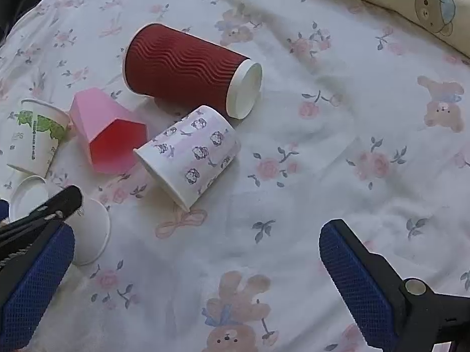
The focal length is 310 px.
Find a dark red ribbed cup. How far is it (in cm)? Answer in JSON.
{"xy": [173, 66], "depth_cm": 29.0}
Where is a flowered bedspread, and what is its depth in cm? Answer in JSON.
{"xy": [210, 333], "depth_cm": 20.0}
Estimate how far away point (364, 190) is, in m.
0.222
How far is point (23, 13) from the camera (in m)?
0.629
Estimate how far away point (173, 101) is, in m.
0.311
